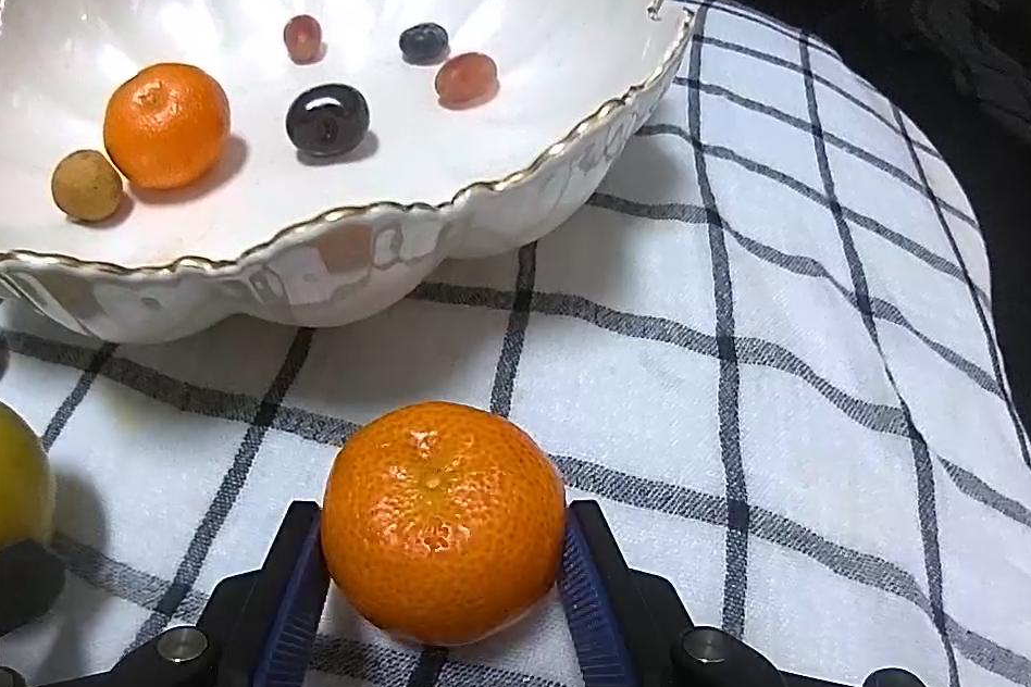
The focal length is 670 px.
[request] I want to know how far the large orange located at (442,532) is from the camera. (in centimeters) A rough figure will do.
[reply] 10 centimeters
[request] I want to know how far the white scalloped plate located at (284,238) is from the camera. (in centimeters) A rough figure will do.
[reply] 11 centimeters
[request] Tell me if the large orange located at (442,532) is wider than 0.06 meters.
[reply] no
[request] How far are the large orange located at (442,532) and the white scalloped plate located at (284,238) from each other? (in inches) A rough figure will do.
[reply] 2 inches
